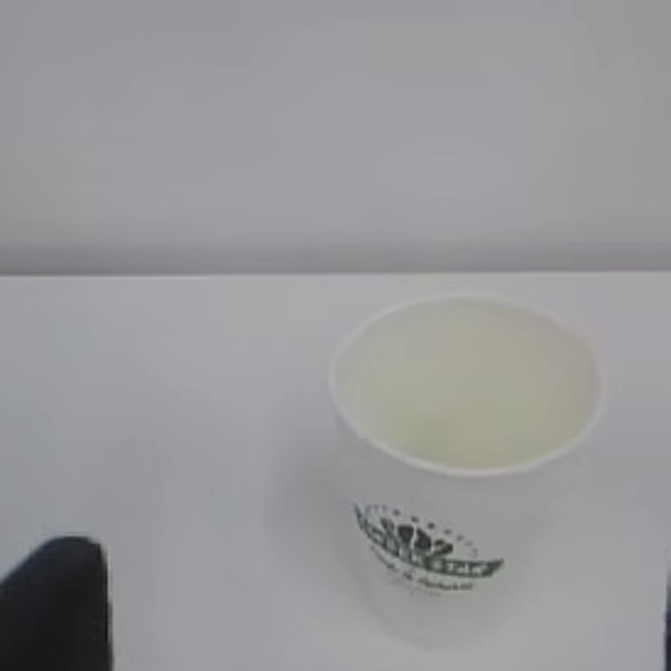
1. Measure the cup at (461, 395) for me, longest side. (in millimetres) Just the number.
127
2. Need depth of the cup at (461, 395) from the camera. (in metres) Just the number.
0.448
